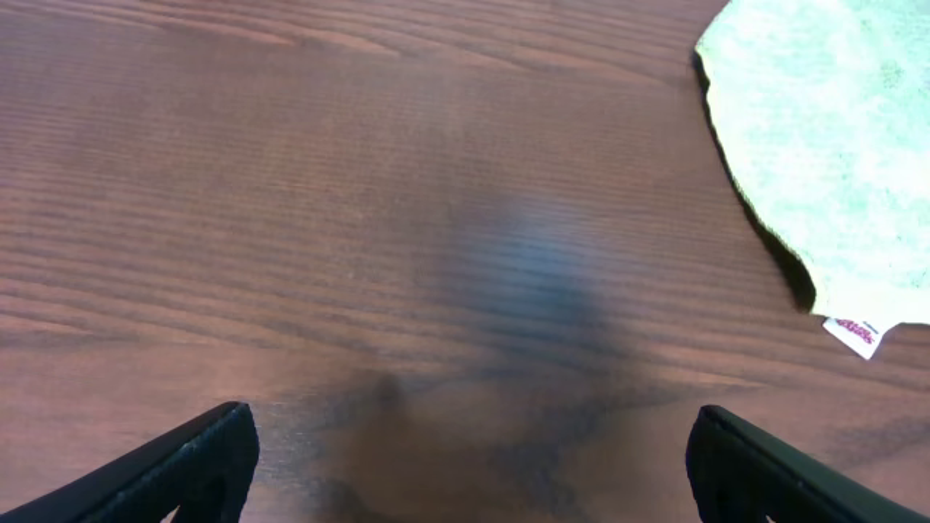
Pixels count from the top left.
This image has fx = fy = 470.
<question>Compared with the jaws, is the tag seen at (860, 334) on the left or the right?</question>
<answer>right</answer>
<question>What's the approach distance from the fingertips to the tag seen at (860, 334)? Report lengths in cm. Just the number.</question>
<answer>10.4</answer>
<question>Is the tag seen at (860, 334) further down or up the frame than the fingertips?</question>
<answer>up</answer>
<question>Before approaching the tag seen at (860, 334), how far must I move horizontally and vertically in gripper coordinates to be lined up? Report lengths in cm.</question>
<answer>17.7 right, 4.9 down</answer>
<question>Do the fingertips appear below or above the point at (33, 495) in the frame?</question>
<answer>above</answer>
